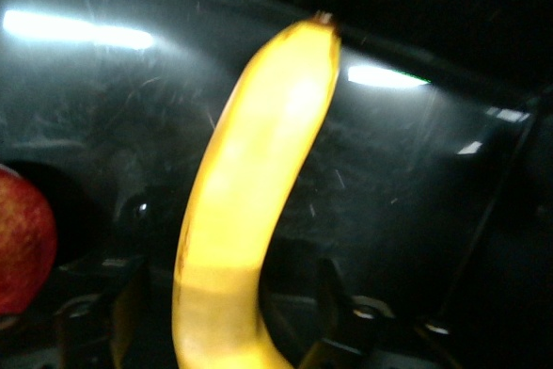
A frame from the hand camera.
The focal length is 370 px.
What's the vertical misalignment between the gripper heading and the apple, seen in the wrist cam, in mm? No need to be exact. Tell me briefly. Approximately 34 millimetres up.
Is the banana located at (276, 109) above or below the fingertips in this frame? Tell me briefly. In the frame, the banana located at (276, 109) is above the fingertips.
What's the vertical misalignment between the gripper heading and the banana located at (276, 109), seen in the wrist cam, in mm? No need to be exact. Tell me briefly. Approximately 78 millimetres up.
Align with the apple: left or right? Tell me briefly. My answer: left.
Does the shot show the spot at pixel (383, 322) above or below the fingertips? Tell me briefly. In the shot, the spot at pixel (383, 322) is below the fingertips.
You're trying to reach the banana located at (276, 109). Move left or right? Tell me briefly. Right.
